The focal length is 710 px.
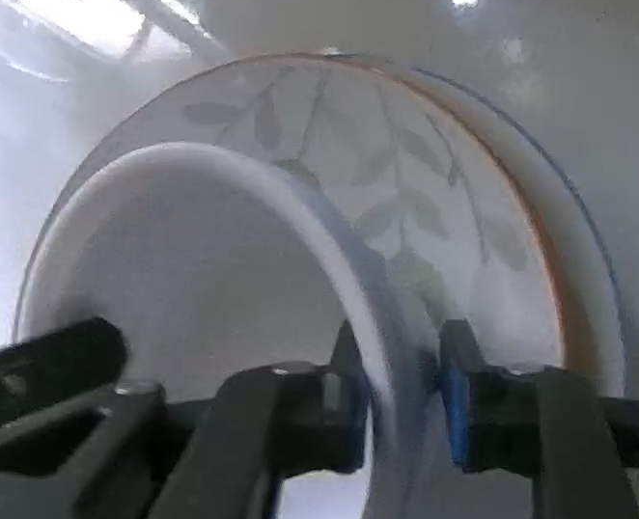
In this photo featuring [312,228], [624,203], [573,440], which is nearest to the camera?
[573,440]

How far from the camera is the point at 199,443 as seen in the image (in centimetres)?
7.8

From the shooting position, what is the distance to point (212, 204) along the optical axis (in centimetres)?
16.2

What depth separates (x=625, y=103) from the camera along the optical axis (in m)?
0.212

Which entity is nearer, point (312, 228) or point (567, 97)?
point (312, 228)

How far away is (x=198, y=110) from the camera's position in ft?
0.750

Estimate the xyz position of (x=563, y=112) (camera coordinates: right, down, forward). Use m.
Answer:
(0.080, -0.048, 0.221)

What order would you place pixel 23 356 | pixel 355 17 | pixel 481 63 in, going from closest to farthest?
pixel 23 356
pixel 481 63
pixel 355 17

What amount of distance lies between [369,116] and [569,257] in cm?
7.2

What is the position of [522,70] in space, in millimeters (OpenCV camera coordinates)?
(69, -64, 229)

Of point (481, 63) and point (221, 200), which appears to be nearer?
point (221, 200)

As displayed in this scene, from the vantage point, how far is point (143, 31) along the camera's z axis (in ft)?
1.030

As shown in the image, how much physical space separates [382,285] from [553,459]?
5.6cm

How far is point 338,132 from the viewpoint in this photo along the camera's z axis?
0.213 m

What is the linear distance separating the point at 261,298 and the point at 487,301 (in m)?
0.059

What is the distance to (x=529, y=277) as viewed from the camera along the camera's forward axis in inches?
6.73

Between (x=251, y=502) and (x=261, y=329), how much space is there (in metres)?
0.114

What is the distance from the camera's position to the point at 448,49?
0.243 m

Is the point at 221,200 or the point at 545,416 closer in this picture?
the point at 545,416

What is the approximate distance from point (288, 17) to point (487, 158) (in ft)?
0.447

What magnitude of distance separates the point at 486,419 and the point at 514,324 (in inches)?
3.36

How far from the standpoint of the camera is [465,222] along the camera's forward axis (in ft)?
0.619

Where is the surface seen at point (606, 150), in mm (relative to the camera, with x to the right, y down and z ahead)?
(92, -34, 212)
